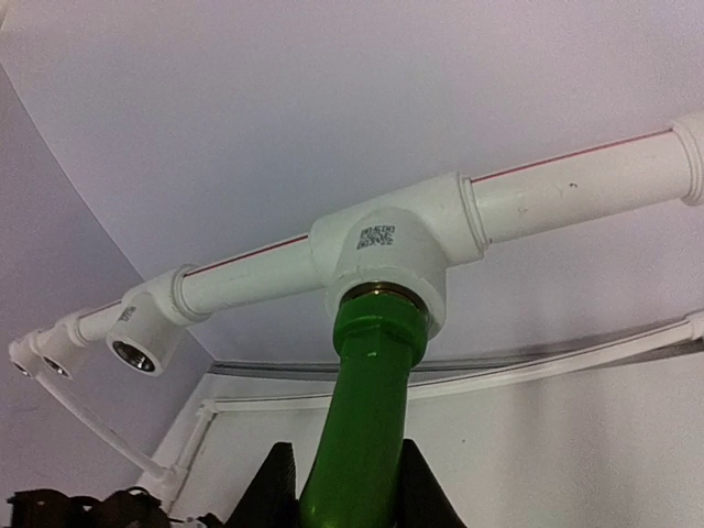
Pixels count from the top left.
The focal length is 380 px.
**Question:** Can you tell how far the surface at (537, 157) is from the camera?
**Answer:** Close to 33.7 cm.

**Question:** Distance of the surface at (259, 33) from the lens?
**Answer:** Close to 35.2 cm.

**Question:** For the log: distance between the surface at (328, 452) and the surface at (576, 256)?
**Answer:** About 42.1 cm apart.

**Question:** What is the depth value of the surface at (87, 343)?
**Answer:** Roughly 26.1 cm from the viewpoint.

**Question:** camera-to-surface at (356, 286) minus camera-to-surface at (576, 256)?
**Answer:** I'd say -27.5 cm.

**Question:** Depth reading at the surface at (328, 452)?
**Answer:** The surface at (328, 452) sits about 7.6 cm away.

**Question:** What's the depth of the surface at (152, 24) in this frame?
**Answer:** Roughly 37.7 cm.

